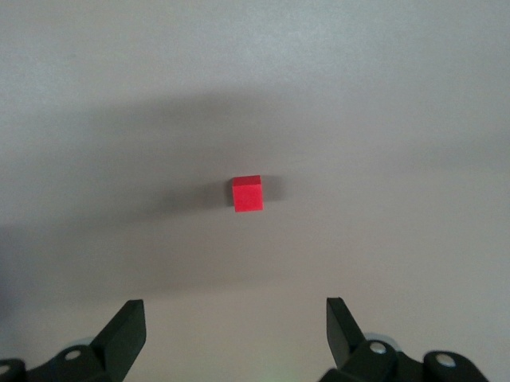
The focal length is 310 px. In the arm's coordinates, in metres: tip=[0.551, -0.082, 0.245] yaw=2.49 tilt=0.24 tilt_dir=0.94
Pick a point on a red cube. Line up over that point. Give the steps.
Red cube: at (246, 194)
Going straight down, the gripper lands at: (244, 170)
Offset right in the image ≈ 0.003 m
Offset up in the image ≈ -0.020 m
Image right, in the arm's axes = (cos(yaw), sin(yaw)) = (cos(2.49), sin(2.49)) = (-0.795, 0.606)
Image up, in the arm's axes = (-sin(yaw), cos(yaw)) = (-0.606, -0.795)
Move = offset right × image right + offset up × image up = 0.003 × (-0.795, 0.606) + (-0.020) × (-0.606, -0.795) = (0.010, 0.018) m
Target = tip + move = (0.551, -0.082) + (0.010, 0.018) = (0.561, -0.064) m
Distance to move = √(0.010² + 0.018²) = 0.021 m
Lined up before the move (within 0.02 m)? 0.021 ≥ 0.02, so no
